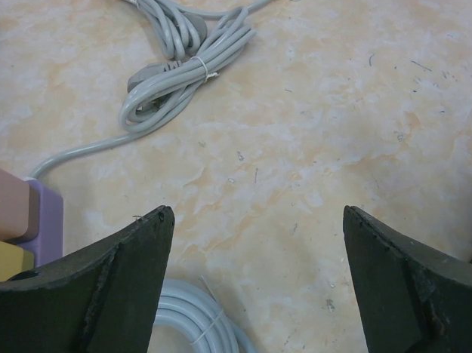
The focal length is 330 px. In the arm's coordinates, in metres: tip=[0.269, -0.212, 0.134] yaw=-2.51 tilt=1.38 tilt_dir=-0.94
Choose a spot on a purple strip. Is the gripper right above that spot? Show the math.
Purple strip: pixel (46, 218)
Spot straight below the gripper: (255, 272)
Offset right in the image ~ -0.159 m
Offset up in the image ~ 0.033 m
Image right, in the arm's axes = (cos(yaw), sin(yaw)) = (cos(-2.51), sin(-2.51)) = (-0.807, -0.590)
Image up, in the arm's axes = (-sin(yaw), cos(yaw)) = (0.590, -0.807)
Move = offset right * image right + offset up * image up = -0.159 * (-0.807, -0.590) + 0.033 * (0.590, -0.807) = (0.148, 0.067) m
Target = tip + move = (0.269, -0.212) + (0.148, 0.067) = (0.417, -0.145) m
Length of the move = sqrt(0.148**2 + 0.067**2) = 0.162 m
Lined up (within 0.02 m)? 0.162 >= 0.02, so no
